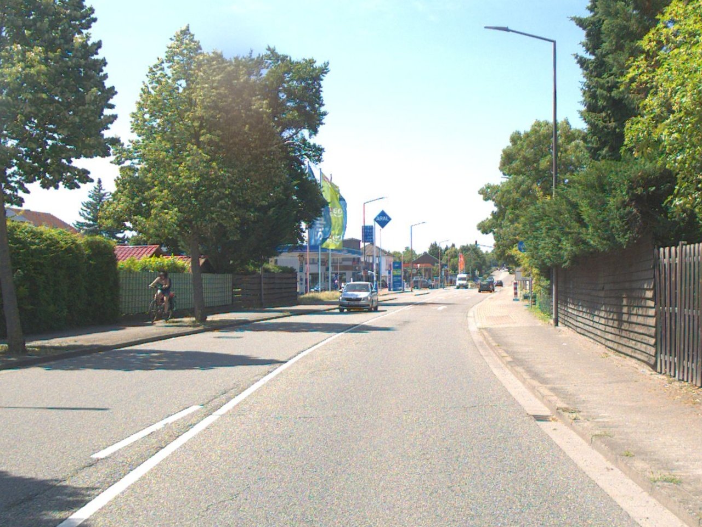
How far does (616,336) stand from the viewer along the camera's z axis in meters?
17.1

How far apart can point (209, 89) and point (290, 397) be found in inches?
712

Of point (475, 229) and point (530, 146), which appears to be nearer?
point (530, 146)

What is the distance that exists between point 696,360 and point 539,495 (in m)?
6.35

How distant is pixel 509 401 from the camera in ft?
37.0

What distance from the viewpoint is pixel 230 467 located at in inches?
277

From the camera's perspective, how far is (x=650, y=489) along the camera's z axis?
253 inches

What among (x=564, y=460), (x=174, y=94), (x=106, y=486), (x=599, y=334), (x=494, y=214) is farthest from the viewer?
(x=494, y=214)

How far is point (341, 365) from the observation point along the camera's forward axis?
15885 mm

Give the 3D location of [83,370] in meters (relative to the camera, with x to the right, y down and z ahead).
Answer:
(-4.28, 1.64, 14.41)

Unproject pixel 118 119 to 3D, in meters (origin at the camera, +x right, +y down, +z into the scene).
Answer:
(-4.48, -2.65, 17.46)

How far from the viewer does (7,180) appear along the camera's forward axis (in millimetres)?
17647

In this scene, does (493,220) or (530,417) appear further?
(493,220)

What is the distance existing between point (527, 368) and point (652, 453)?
7.32 meters

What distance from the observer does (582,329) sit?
22.6m

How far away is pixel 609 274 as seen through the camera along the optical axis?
17904mm

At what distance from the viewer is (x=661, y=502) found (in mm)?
6084

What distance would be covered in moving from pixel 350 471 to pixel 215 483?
106 centimetres

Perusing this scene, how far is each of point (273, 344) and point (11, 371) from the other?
24.0ft

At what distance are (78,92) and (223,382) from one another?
7.08 m

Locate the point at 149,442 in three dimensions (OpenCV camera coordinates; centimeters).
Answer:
(-182, 154, 811)

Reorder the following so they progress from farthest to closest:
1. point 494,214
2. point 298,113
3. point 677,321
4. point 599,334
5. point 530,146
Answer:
point 298,113 > point 494,214 > point 530,146 > point 599,334 > point 677,321

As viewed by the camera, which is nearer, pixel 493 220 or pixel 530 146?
pixel 530 146
